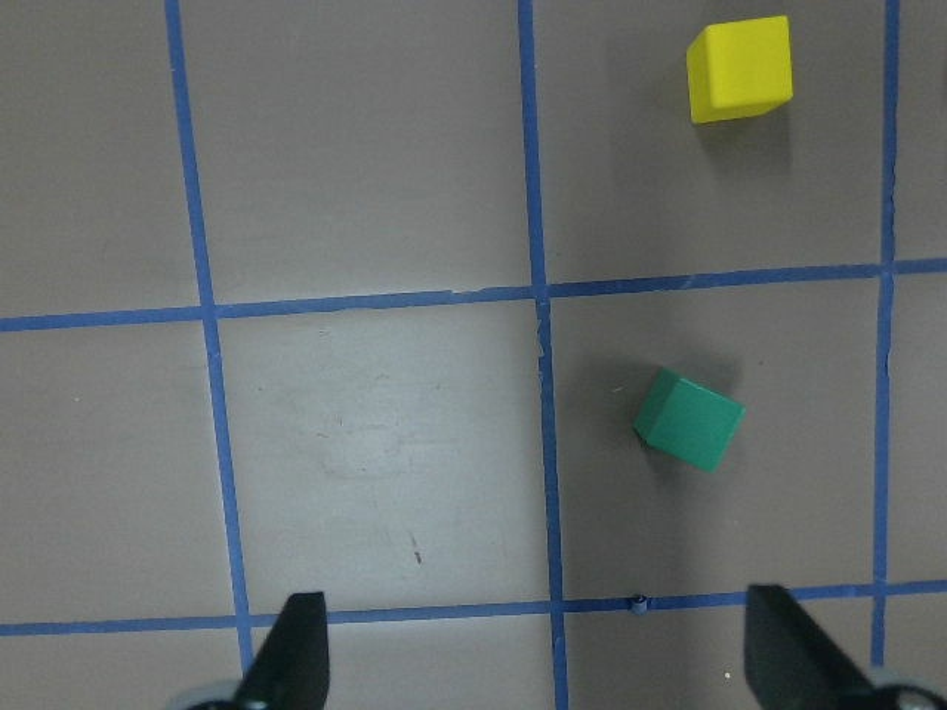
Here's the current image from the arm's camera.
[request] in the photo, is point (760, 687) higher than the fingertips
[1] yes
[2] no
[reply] 2
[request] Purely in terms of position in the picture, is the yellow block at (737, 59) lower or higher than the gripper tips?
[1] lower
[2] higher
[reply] 2
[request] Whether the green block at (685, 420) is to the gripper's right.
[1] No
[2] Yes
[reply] 2
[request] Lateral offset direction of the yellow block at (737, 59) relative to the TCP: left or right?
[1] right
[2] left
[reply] 1
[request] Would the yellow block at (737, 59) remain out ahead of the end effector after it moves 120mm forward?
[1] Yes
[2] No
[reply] 1
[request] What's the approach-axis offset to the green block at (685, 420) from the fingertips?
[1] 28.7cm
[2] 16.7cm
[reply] 1
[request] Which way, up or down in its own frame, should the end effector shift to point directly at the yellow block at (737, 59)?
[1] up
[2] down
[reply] 1
